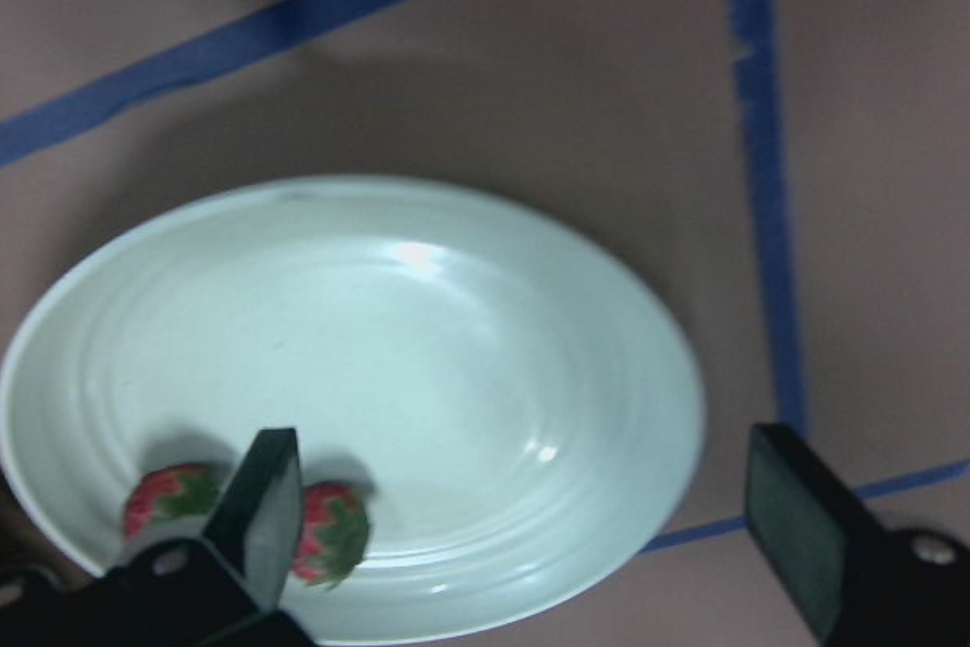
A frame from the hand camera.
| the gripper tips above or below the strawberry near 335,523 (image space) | Above |
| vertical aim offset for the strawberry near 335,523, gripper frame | Down by 0.059m |
